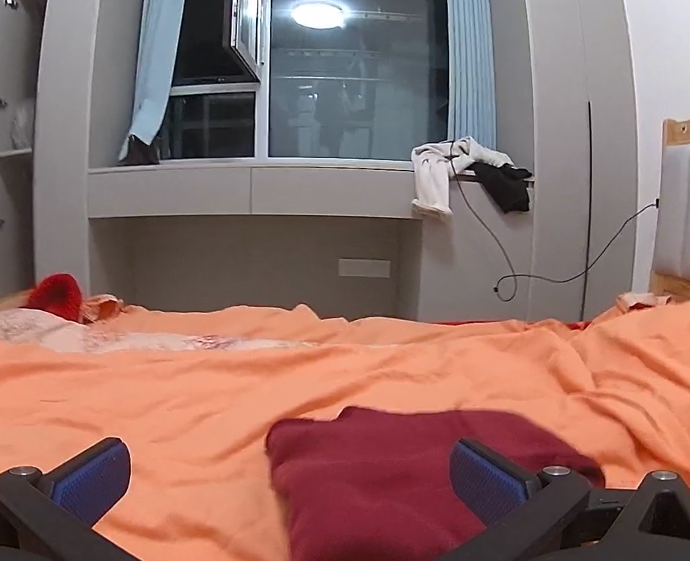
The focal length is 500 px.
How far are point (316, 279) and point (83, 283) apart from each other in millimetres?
1070

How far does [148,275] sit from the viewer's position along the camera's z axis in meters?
2.333

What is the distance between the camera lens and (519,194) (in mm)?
1798

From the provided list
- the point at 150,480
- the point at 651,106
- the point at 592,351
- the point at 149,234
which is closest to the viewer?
the point at 150,480

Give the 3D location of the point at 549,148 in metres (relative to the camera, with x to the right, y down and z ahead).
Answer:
(0.826, -0.540, 1.843)

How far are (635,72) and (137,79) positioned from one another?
2291mm

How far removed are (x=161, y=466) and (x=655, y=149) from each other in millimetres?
2116

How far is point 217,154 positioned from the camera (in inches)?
99.54

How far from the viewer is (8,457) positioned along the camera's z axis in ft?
1.153

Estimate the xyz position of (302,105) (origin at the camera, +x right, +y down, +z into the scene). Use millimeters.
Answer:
(-213, -940, 2550)

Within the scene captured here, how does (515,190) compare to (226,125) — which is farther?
(226,125)

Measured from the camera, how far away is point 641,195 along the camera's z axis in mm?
1870

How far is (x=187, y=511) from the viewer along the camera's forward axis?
31.4cm

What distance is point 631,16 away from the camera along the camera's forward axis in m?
1.762

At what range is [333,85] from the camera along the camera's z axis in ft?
8.406

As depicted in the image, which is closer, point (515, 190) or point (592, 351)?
point (592, 351)

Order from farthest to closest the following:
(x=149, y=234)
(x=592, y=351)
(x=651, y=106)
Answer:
(x=149, y=234), (x=651, y=106), (x=592, y=351)

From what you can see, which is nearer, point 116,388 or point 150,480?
point 150,480

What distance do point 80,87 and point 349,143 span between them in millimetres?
1402

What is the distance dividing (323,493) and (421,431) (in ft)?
0.633

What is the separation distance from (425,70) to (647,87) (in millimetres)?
1246

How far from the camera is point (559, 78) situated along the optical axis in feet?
5.972

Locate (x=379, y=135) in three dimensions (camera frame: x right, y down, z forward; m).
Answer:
(0.196, -0.782, 2.619)
